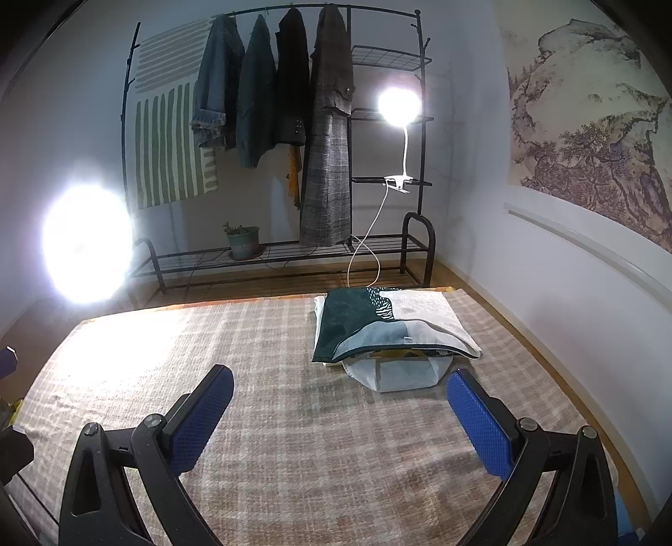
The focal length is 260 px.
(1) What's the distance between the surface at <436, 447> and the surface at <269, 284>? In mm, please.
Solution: about 1203 millimetres
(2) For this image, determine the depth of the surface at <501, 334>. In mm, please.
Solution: about 465 millimetres
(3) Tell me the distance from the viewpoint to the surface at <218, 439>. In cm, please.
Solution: about 27 centimetres
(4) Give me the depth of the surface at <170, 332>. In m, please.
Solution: about 0.47 metres
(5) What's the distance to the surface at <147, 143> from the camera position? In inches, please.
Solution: about 30 inches
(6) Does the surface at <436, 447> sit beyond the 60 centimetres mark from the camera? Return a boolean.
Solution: false
